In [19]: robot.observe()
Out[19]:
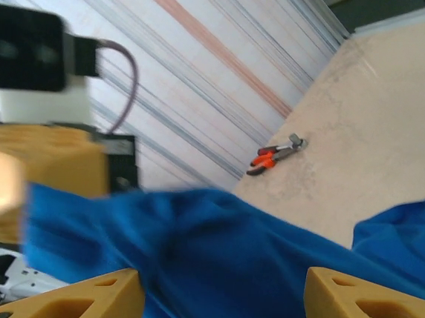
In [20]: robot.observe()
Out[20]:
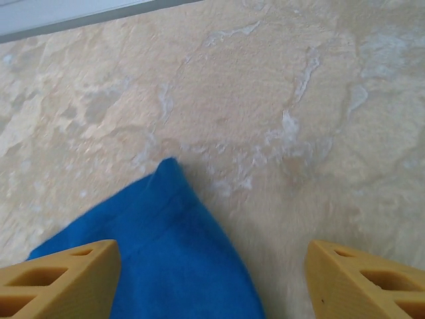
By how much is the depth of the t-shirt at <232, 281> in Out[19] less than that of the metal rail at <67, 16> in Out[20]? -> 47 mm
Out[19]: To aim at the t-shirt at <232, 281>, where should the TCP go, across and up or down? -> right: 3 mm and down: 5 mm
